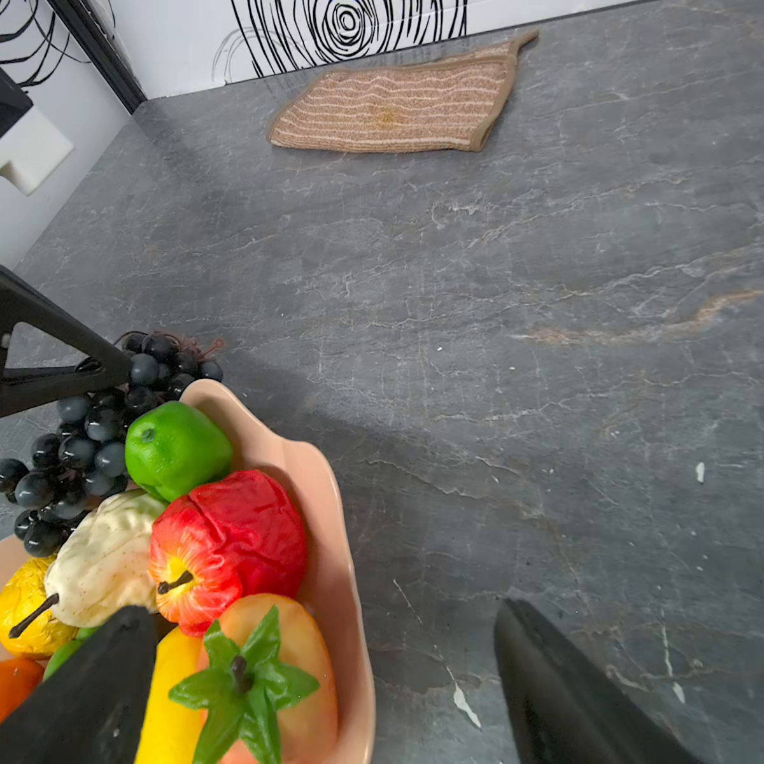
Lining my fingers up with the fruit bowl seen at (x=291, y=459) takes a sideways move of 13 mm to the left.
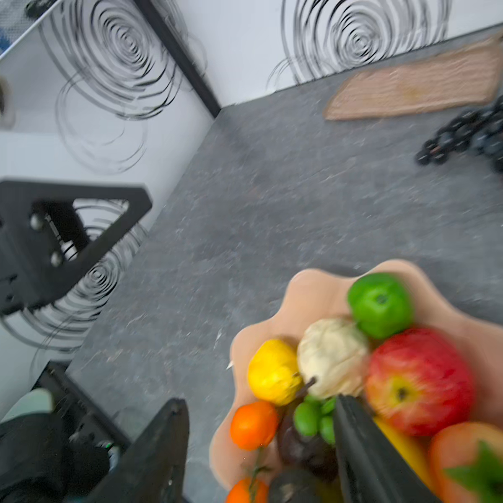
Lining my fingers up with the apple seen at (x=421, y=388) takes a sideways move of 108 mm to the right.
